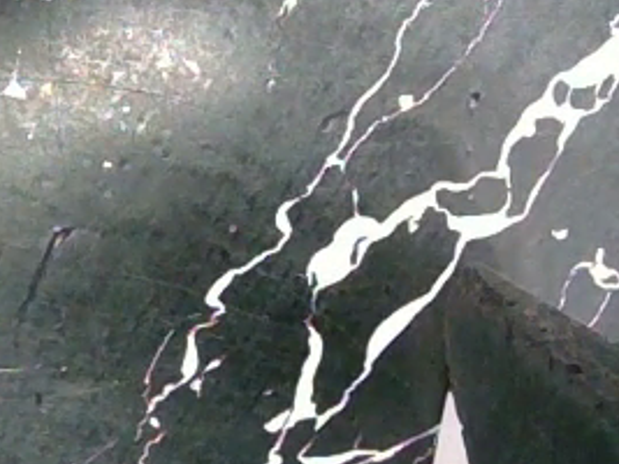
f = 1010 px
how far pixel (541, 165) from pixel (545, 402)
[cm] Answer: 13.5 cm
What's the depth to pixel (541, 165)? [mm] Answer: 239 mm
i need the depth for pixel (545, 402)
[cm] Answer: 11.2 cm
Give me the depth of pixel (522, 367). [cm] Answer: 11.8 cm
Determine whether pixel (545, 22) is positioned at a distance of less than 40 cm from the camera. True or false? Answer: true
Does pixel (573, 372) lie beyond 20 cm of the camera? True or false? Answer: false
